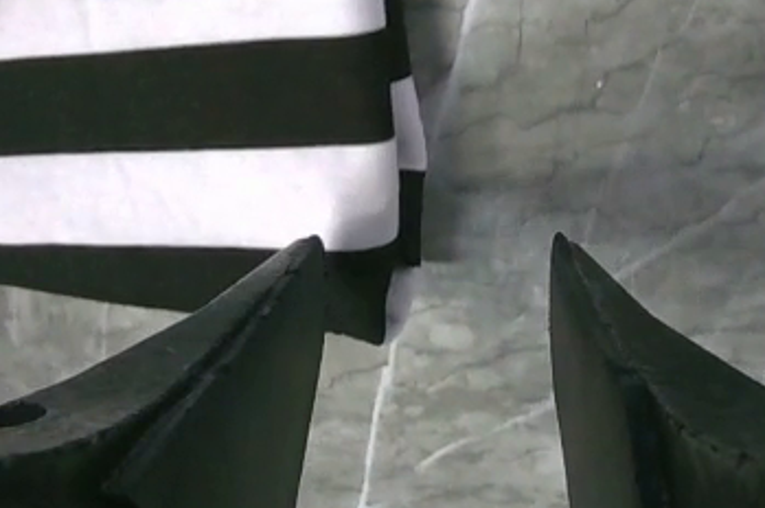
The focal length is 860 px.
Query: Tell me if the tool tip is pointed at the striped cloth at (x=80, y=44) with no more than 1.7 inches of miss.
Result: nope
